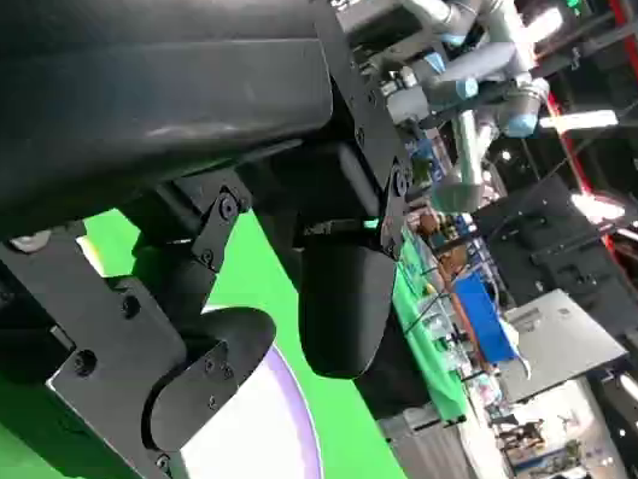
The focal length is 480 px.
From the lens, the point at (288, 410) is about 0.44 m away.
From the viewpoint of this photo, the point at (232, 303) is 0.46 m away.
Looking at the point at (413, 408) and the point at (542, 140), what sits nearer the lens is the point at (413, 408).
Measured from the camera, the point at (601, 79) is 5.37 m away.
The point at (468, 22) lies at roughly 1.80 m from the camera.
